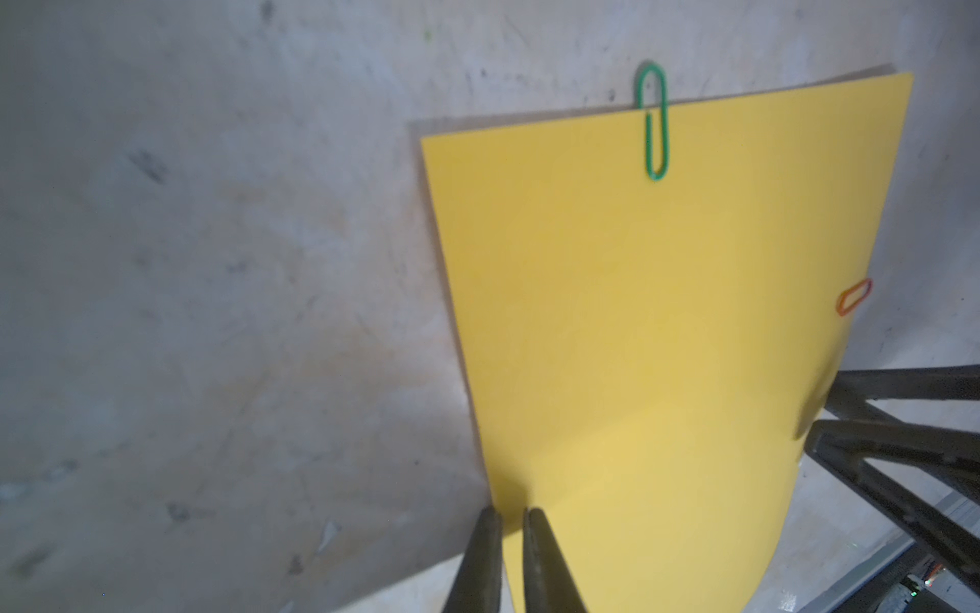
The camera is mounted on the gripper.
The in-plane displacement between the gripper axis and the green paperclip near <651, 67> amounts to 1.2 inches right and 4.0 inches up.
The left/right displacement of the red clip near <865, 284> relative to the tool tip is 5.5 inches right.
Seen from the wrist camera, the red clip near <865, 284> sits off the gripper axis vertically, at 1.7 inches up.
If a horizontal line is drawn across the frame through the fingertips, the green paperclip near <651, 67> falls above it.
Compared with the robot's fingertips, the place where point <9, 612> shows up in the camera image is lower.
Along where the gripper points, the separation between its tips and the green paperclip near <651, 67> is 0.9 inches.
